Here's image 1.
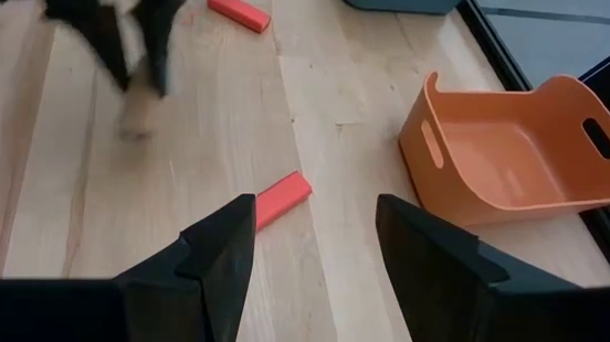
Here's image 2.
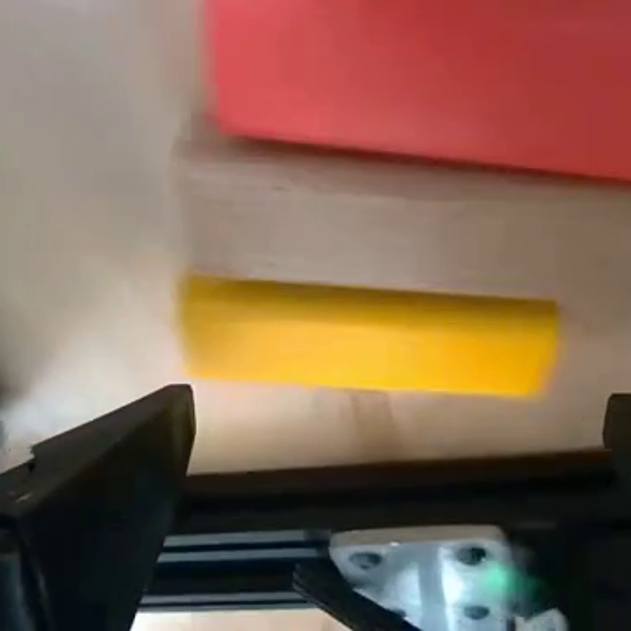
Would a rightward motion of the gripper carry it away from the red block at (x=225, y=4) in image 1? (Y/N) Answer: Y
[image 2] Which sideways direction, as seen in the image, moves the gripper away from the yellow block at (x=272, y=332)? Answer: Right
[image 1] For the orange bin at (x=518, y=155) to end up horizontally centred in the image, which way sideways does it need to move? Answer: Left
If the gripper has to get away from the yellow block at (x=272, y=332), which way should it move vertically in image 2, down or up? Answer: Down
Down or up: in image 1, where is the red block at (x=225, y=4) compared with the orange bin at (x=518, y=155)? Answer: Up
